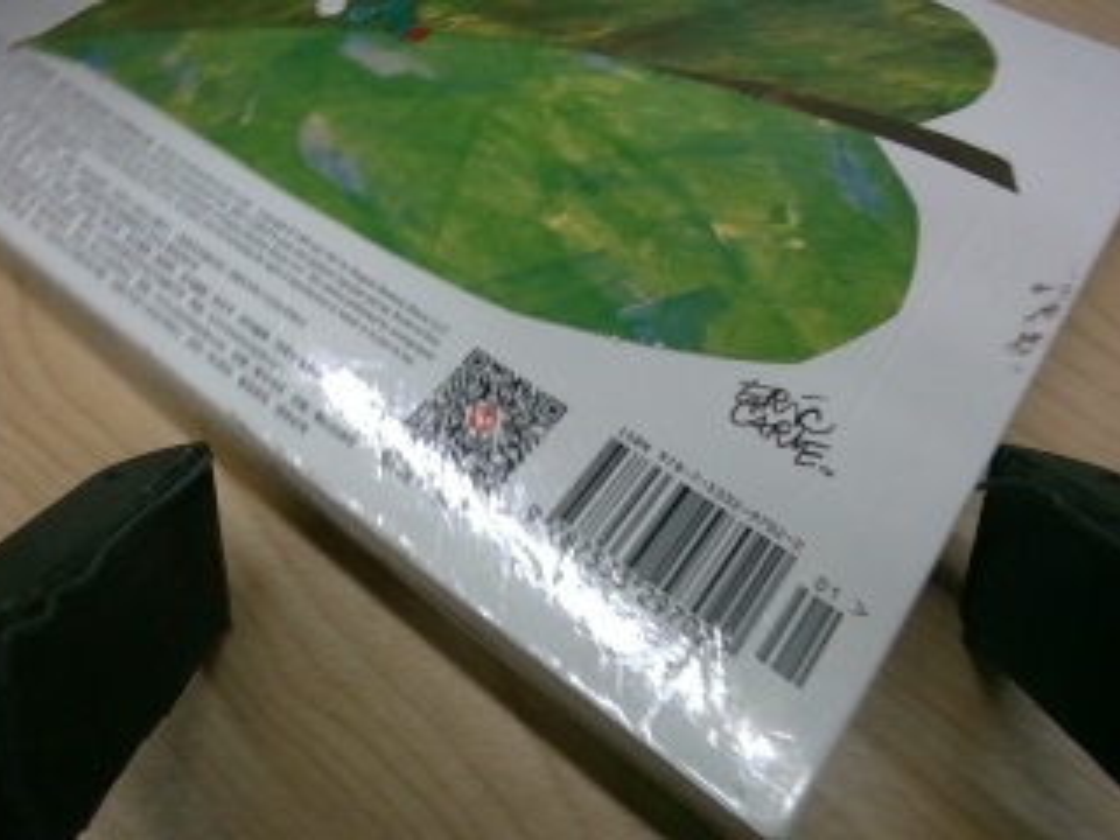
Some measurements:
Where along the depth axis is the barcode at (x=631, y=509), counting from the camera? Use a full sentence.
The range from the camera to the barcode at (x=631, y=509) is 78 mm.
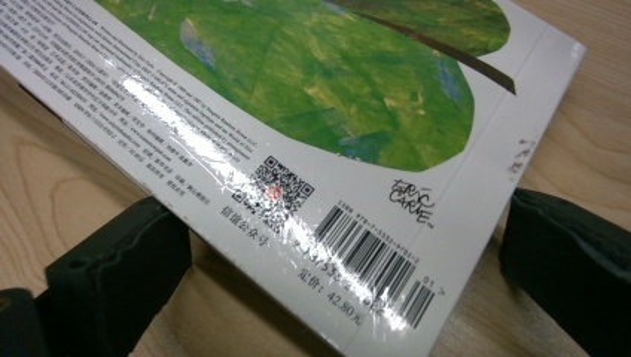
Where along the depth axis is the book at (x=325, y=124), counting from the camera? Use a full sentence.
The range from the camera to the book at (x=325, y=124) is 80 mm.
